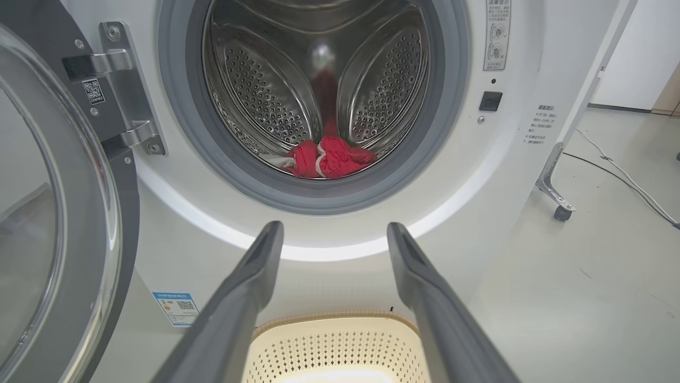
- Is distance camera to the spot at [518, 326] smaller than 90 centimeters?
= yes
